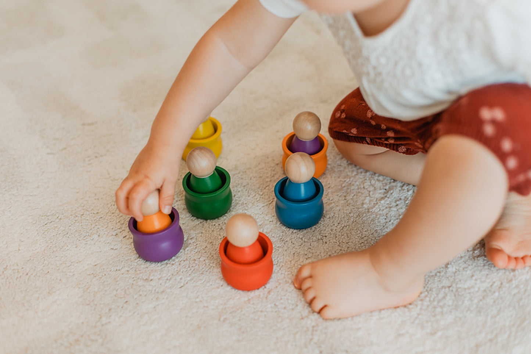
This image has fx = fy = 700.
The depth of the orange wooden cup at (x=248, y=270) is 67.2 centimetres.
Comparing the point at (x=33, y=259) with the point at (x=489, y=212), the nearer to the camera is the point at (x=489, y=212).
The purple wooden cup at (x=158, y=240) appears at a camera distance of 70.7 centimetres.
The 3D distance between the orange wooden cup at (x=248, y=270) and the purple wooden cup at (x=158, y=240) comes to 10.1 centimetres.
